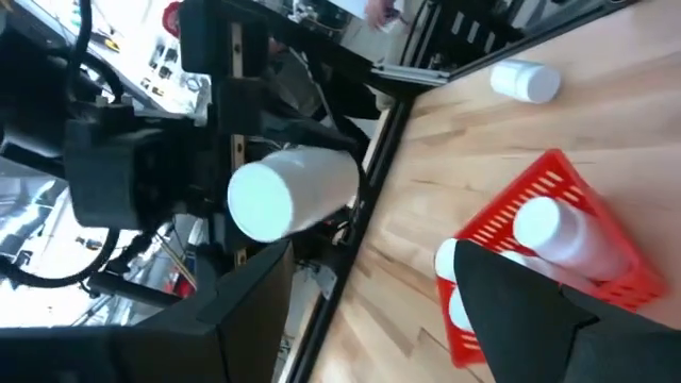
Distance of the surface at <371, 338> relative to the surface at <162, 182>? Tell me briefly. Answer: Roughly 418 mm in a straight line.
In this picture, how far from the camera is the surface at <162, 182>? Answer in a sentence. Answer: I'd say 190 mm.
Which one is more in the foreground, the surface at <261, 192> or the surface at <521, 168>? Answer in a sentence. Answer: The closer one is the surface at <261, 192>.
Could you check if the surface at <436, 296> is closer to the camera than 300 mm? Answer: no
